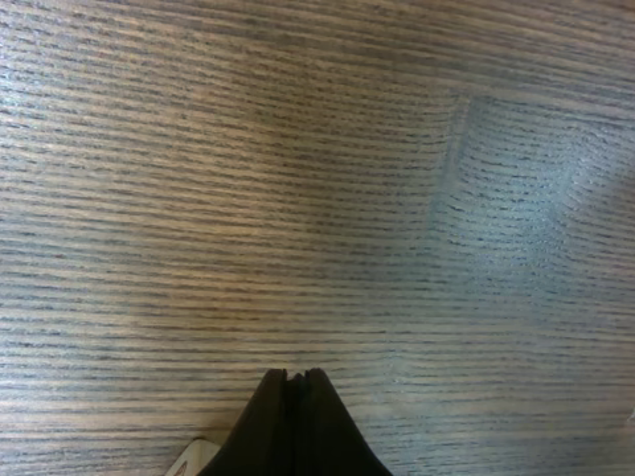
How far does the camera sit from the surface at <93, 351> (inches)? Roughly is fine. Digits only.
4
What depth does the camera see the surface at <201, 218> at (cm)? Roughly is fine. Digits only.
10
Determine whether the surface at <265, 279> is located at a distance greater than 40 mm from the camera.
yes
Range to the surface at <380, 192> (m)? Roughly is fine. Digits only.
0.11
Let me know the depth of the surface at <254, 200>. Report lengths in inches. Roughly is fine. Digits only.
4
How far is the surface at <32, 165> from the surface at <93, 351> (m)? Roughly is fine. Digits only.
0.04
